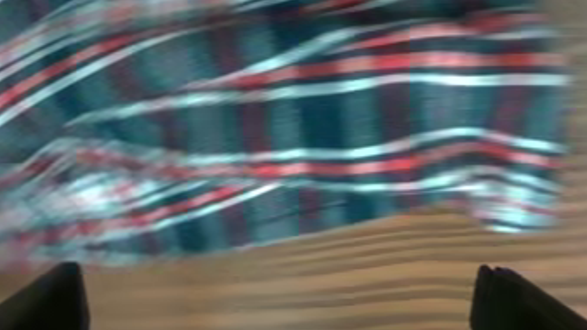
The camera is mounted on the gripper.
Question: Sideways, where's the plaid cloth @ column 146, row 32 compared to the fingertips (m)? Just the number. Positive means right.
Answer: -0.06

Question: If the end effector travels 0.3 meters straight along where it's pointed, does it stop short of the plaid cloth @ column 146, row 32? Answer yes or no.
Answer: no

